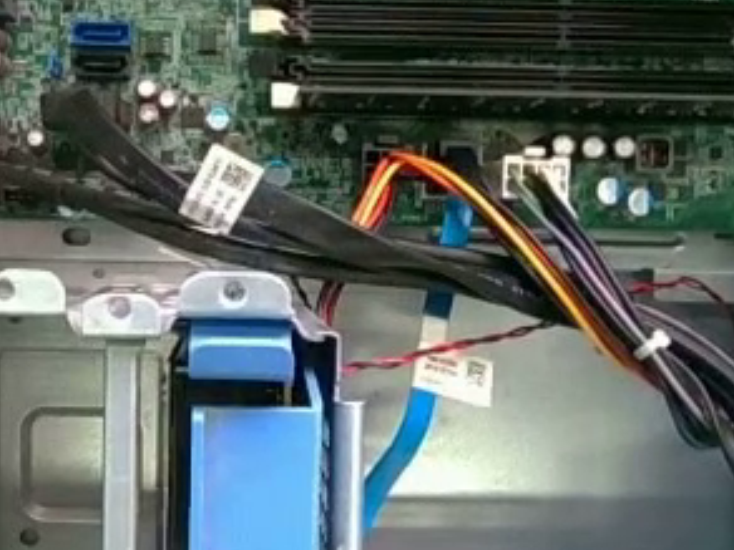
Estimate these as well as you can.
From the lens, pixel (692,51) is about 0.30 metres away.
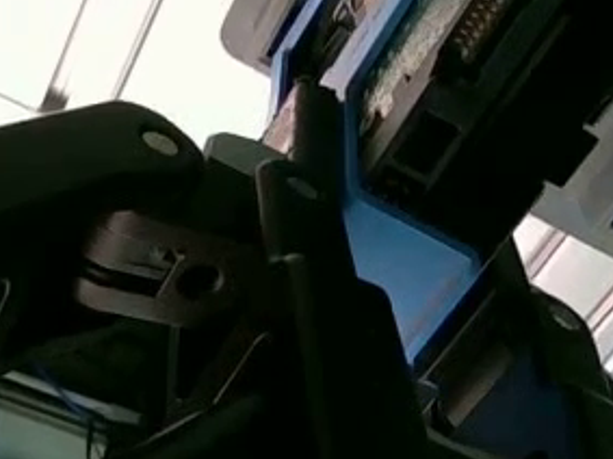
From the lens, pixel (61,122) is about 0.11 metres away.
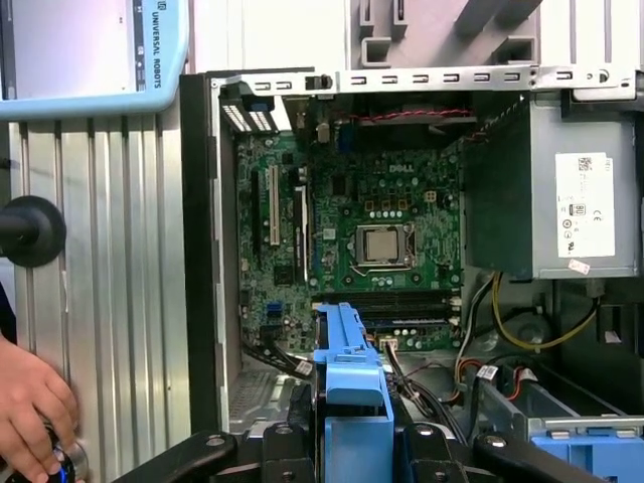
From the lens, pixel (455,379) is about 0.43 metres away.
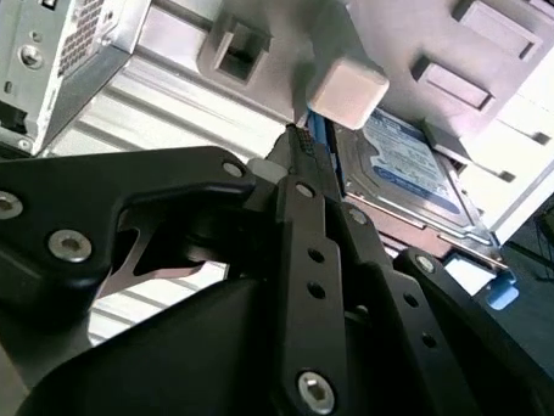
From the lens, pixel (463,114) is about 0.36 metres away.
